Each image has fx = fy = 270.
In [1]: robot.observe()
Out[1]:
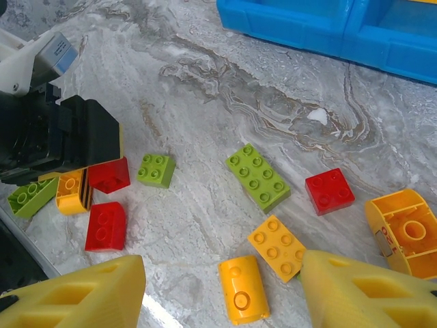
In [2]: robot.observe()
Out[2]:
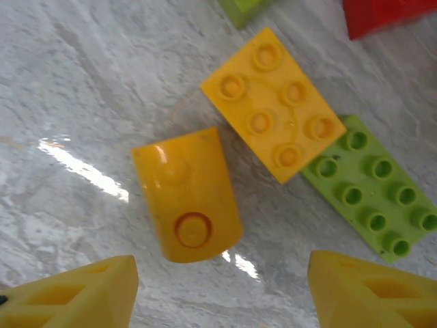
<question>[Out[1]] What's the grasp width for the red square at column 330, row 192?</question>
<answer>3.4 centimetres.</answer>
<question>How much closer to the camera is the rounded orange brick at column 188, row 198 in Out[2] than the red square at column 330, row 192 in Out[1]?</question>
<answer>14.0 centimetres.</answer>
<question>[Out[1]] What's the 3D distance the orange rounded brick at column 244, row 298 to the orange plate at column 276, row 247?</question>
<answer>4.8 centimetres.</answer>
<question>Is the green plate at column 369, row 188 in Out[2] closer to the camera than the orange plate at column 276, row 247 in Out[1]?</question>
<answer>Yep.</answer>
